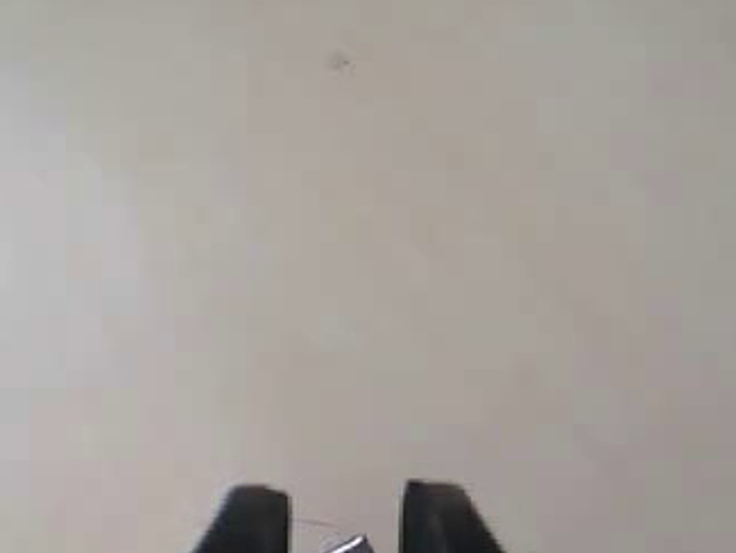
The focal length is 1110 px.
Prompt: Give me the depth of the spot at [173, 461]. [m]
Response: 0.331 metres

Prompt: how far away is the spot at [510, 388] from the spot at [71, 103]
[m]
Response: 0.182 metres

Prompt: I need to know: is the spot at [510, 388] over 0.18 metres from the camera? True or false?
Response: true

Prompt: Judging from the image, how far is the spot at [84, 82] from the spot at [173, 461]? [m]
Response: 0.148 metres

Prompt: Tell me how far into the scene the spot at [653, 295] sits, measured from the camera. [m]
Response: 0.385 metres

